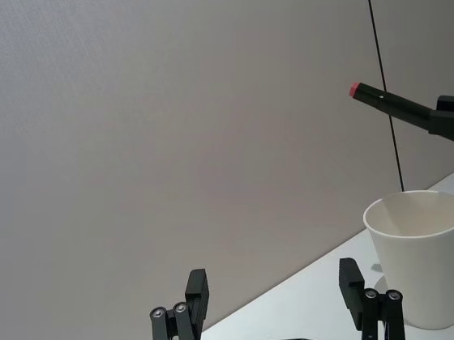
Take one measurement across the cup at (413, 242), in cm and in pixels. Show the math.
True size ≈ 13.2 cm
Edge pixels: (409, 323), (417, 191)
Apparent size = √((417 - 409)² + (323 - 191)²) = 132 px
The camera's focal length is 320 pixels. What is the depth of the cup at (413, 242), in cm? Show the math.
Depth = focal length · true size / apparent size = 320 · 13.2 / 132 = 32.0 cm
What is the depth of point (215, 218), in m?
0.382
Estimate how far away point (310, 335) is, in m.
0.343
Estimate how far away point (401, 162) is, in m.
0.532
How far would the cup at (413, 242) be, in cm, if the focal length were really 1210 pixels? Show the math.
Depth = focal length · true size / apparent size = 1210 · 13.2 / 132 = 121.0 cm
